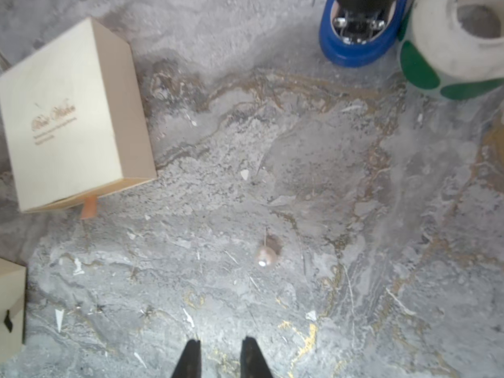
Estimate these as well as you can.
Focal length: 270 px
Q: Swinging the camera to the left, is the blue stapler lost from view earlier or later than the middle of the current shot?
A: earlier
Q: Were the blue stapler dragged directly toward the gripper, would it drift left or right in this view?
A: left
